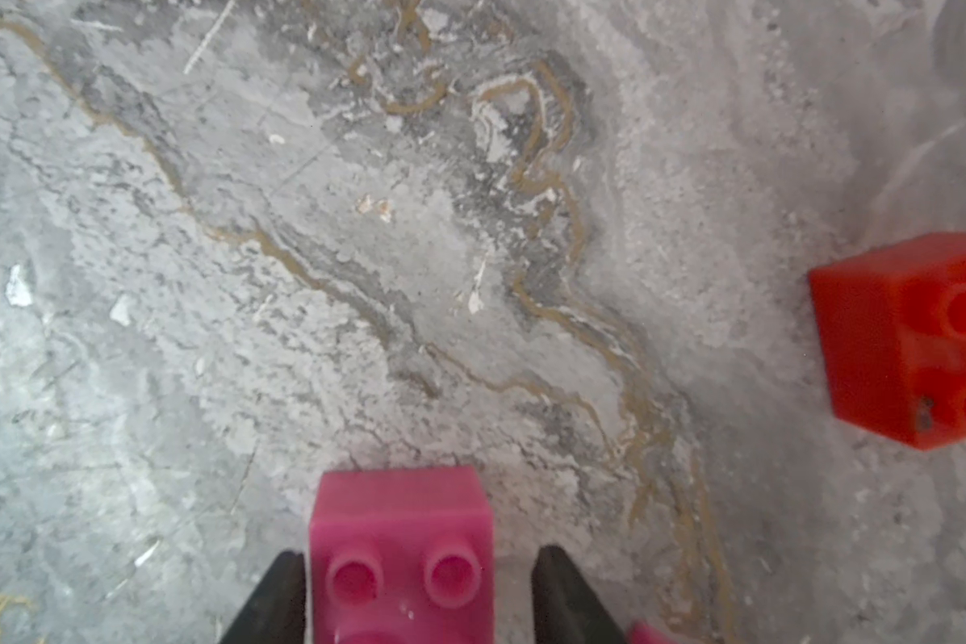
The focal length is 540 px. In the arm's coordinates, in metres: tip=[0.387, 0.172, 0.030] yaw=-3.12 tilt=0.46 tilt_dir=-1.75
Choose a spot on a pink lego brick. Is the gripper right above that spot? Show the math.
Pink lego brick: pixel (399, 527)
Going straight down, the gripper lands at: (429, 582)
Offset right in the image: about -0.005 m
Offset up in the image: about 0.010 m
Image right, in the arm's axes = (cos(yaw), sin(yaw)) = (cos(-3.12), sin(-3.12)) = (-1.000, -0.022)
Image up, in the arm's axes = (-sin(yaw), cos(yaw)) = (0.022, -1.000)
Move = offset right * image right + offset up * image up = -0.005 * (-1.000, -0.022) + 0.010 * (0.022, -1.000) = (0.005, -0.010) m
Target = tip + move = (0.387, 0.172) + (0.005, -0.010) = (0.392, 0.162) m
Distance to move = sqrt(0.005^2 + (-0.010)^2) = 0.011 m
Lined up (within 0.02 m)? 0.011 < 0.02, so yes
